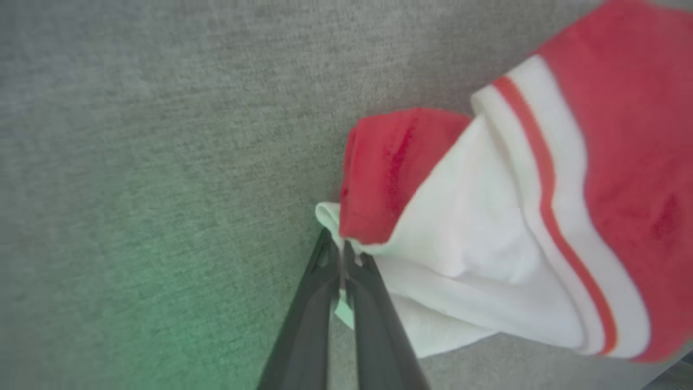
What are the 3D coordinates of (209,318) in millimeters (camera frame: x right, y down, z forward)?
(-45, 43, 85)

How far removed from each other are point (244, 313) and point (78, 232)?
0.053m

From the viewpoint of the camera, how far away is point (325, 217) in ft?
0.280

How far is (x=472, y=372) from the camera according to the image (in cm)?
12.2

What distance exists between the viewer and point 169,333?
8.2cm

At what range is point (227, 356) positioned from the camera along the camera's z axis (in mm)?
89

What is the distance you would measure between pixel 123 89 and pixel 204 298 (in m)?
0.065

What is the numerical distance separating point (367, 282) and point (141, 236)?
0.067 meters

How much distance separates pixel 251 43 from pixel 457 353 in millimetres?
143

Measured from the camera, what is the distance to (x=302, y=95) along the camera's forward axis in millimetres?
80

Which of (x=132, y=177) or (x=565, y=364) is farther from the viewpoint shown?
(x=565, y=364)

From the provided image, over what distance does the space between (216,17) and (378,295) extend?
86 mm

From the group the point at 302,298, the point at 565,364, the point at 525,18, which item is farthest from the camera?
the point at 565,364

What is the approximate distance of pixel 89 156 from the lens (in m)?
0.069

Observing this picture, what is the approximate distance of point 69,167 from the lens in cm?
6.8

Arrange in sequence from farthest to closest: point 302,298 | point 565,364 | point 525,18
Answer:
point 565,364 → point 525,18 → point 302,298

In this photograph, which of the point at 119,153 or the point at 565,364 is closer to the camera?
the point at 119,153

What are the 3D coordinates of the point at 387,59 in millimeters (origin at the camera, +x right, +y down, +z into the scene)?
(13, -40, 84)

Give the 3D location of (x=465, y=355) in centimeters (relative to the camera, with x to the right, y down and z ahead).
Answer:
(5.3, 7.6, 11.7)

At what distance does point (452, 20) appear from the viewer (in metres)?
0.087

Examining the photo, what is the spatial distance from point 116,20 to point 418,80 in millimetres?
87

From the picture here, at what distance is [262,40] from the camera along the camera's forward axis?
7.5cm

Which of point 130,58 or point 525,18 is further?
point 525,18
